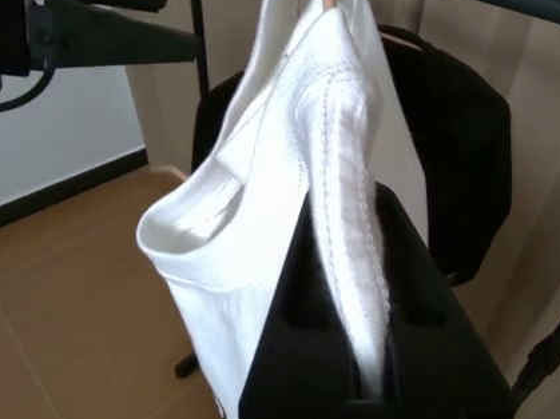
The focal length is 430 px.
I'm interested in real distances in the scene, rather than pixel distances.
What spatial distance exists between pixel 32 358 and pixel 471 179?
132.6 centimetres

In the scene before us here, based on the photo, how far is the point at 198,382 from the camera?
1.275 meters

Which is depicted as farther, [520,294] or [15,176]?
[15,176]

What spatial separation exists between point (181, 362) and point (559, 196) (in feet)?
3.646

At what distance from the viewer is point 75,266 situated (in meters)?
1.599

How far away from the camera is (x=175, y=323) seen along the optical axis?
1.427m

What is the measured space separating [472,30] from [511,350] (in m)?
0.700

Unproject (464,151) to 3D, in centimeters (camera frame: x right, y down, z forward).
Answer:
(25.7, -8.1, 57.5)

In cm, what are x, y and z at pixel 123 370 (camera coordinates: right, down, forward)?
(-45.8, 47.6, 130.5)

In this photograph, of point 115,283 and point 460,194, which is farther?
point 115,283

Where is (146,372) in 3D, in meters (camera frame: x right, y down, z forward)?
(-0.390, 0.484, 1.300)

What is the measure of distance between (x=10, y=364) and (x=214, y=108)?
1.164m

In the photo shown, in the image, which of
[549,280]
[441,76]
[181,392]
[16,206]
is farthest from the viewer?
[16,206]

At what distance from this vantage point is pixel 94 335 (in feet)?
4.560

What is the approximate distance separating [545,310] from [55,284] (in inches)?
58.54

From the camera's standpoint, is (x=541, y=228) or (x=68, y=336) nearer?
(x=541, y=228)

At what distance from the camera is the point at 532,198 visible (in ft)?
2.310

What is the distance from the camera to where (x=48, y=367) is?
130.0 cm

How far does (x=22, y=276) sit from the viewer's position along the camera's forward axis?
1.555 meters

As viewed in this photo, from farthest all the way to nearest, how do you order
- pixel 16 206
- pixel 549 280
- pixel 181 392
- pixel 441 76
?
1. pixel 16 206
2. pixel 181 392
3. pixel 549 280
4. pixel 441 76

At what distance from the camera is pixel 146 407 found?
48.12 inches

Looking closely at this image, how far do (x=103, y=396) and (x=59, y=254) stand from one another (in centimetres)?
62.4

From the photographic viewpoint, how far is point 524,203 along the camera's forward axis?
722 mm
